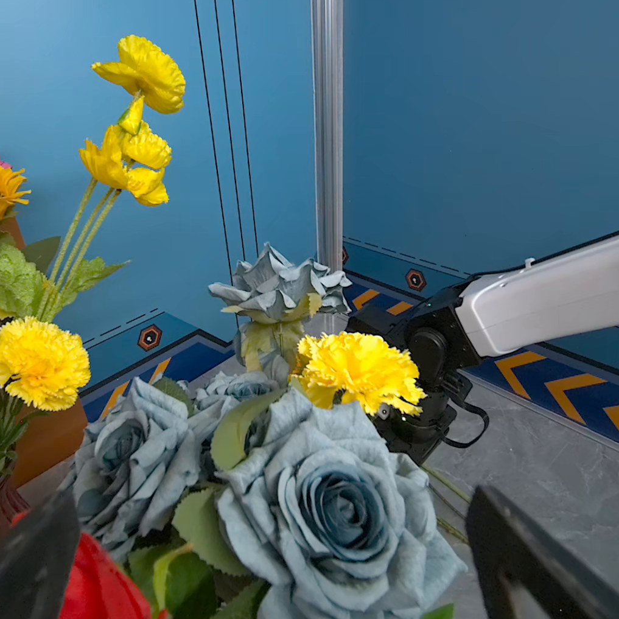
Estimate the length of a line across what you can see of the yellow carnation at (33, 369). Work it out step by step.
Actual size ≈ 5.7 cm
Edge pixels: (20, 397), (56, 326)
Size in the image = √((56 - 20)² + (397 - 326)²) = 80 px
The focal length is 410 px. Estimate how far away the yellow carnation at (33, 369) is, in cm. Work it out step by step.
Depth = focal length × actual size / size in the image = 410 × 5.7 / 80 = 29.2 cm
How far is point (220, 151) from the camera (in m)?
0.713
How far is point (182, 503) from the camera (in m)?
0.150
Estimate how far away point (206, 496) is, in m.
0.160
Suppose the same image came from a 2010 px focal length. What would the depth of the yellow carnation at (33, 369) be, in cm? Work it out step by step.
Depth = focal length × actual size / size in the image = 2010 × 5.7 / 80 = 143.2 cm
